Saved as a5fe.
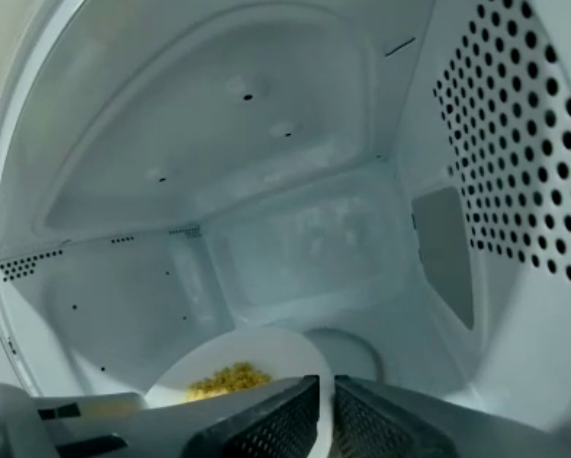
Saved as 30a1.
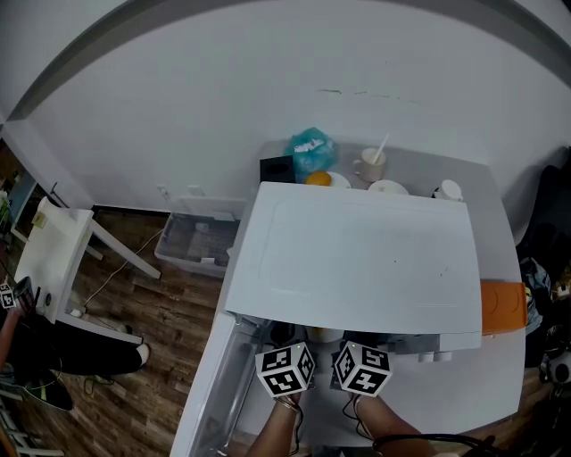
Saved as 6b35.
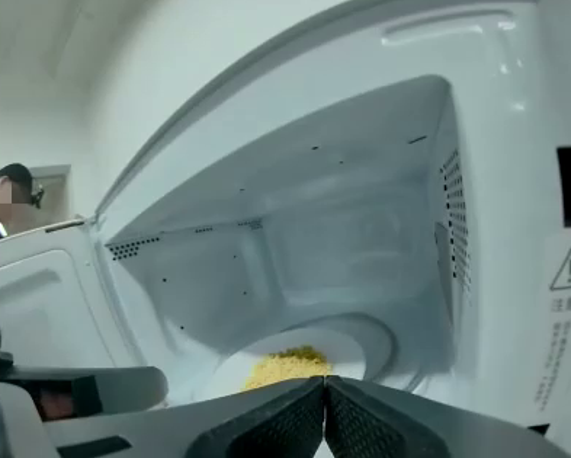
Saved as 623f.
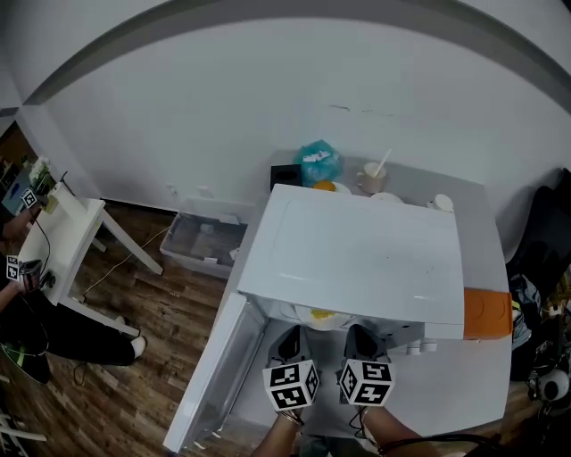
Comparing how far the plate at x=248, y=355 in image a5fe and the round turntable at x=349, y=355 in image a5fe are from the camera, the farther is the round turntable.
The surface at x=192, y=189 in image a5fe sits 23.2cm from the camera.
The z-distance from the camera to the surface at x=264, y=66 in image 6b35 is 7.5cm.
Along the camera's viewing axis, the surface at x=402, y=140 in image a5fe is 15.0cm out.
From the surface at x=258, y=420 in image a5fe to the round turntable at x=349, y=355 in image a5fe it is 14.1cm.
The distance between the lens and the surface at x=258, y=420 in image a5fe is 5.7cm.
